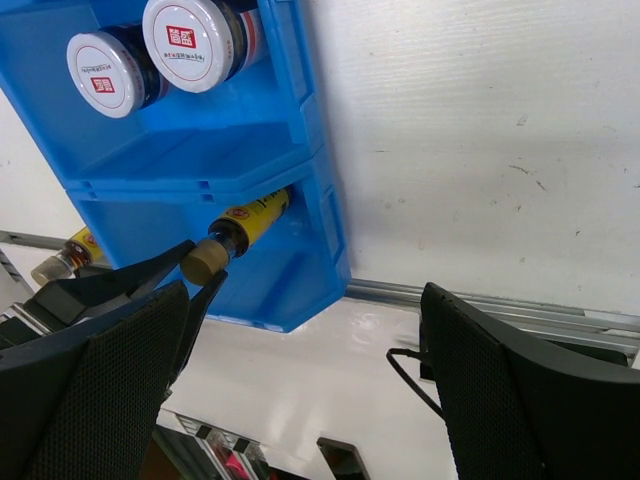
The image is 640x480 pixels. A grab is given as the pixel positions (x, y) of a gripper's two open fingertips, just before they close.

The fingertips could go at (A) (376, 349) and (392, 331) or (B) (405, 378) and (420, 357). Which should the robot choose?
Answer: B

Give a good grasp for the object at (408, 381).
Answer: [[382, 351], [442, 385]]

